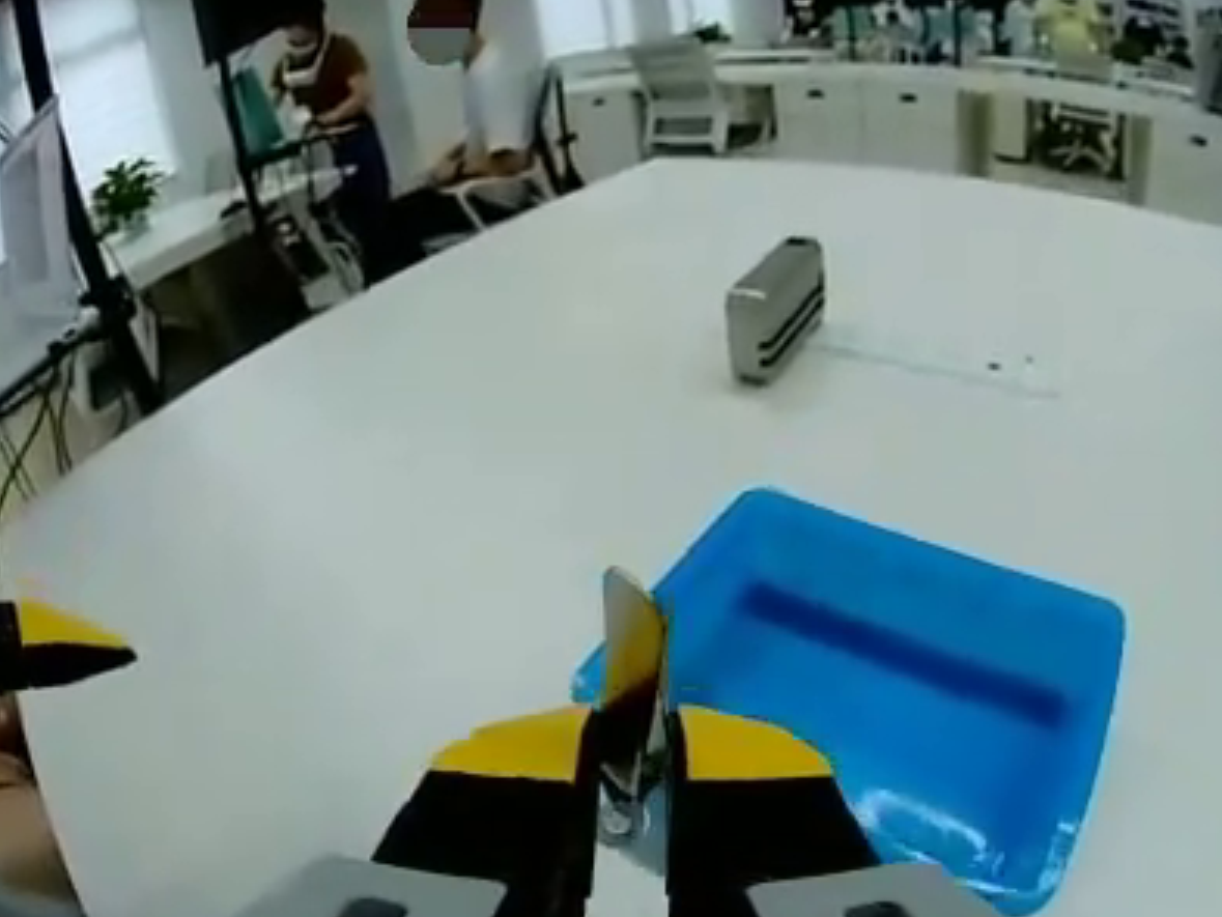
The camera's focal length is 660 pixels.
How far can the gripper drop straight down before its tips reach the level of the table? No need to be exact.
approx. 12 centimeters
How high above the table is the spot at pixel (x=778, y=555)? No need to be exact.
approx. 3 centimeters
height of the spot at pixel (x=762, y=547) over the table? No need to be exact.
approx. 3 centimeters
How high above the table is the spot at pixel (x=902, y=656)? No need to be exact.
approx. 0 centimeters
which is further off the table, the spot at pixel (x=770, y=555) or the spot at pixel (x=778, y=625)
the spot at pixel (x=770, y=555)
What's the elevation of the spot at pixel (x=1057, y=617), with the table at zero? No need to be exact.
approx. 4 centimeters
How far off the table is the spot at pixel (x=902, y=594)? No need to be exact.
approx. 3 centimeters
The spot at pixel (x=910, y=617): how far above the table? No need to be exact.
approx. 2 centimeters
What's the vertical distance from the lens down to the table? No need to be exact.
approx. 23 centimeters
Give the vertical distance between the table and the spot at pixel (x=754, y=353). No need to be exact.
approx. 3 centimeters
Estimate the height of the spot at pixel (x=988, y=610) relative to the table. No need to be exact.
approx. 3 centimeters
